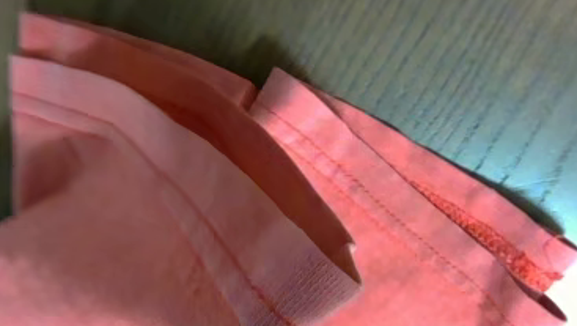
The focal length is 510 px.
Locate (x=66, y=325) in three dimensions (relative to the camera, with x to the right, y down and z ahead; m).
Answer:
(-0.085, 0.062, 0.187)

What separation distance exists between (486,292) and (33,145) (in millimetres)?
174

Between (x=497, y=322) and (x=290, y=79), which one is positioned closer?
(x=290, y=79)

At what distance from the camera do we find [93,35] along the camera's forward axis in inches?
6.70

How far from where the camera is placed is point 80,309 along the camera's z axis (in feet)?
0.602

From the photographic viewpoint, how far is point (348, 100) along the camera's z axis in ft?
0.588

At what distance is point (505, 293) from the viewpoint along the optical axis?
0.606 feet

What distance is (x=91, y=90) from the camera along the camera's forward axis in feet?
0.563

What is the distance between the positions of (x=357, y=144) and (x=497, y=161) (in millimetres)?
50

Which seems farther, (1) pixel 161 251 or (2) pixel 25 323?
(2) pixel 25 323

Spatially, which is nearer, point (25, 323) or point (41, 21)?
point (41, 21)

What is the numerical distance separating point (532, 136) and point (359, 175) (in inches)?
2.37

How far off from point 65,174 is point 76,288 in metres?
0.043

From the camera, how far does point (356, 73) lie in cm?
17.6

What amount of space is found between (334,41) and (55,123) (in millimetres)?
101

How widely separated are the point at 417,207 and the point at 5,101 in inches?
6.12

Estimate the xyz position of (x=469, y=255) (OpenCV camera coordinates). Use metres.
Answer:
(0.065, 0.034, 0.187)

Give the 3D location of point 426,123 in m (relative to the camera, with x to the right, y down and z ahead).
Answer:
(0.047, -0.013, 0.180)

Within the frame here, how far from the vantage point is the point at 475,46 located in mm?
172

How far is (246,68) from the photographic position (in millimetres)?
177

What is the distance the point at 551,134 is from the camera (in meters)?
0.179
